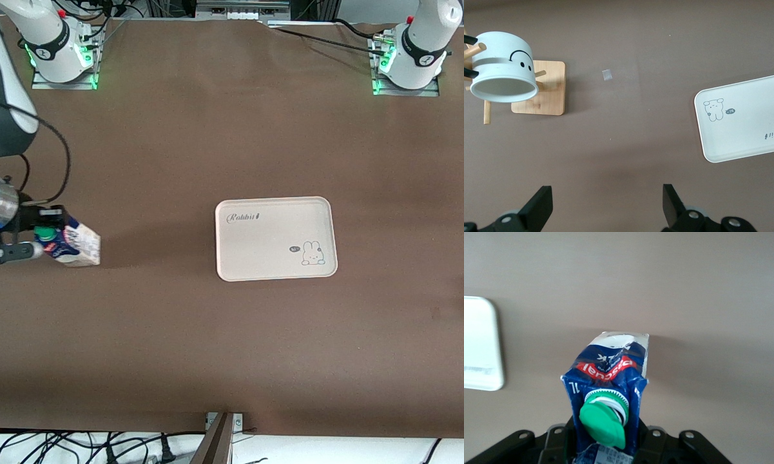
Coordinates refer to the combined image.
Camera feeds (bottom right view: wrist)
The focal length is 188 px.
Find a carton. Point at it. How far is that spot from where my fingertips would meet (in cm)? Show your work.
Where the fingertips would meet: at (608, 416), depth ≈ 16.4 cm
Carton: at (609, 372), depth ≈ 12.8 cm
Ahead = object depth - fingertip depth = 12.8 - 16.4 = -3.6 cm
Right of the fingertips ≈ 0.4 cm
Down from the fingertips ≈ -4.4 cm
Total distance = √(ahead² + right² + down²) = √((-3.6)² + 0.4² + (-4.4)²) = 5.7 cm
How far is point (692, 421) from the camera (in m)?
0.401
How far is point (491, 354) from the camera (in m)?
0.422
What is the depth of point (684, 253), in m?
0.323
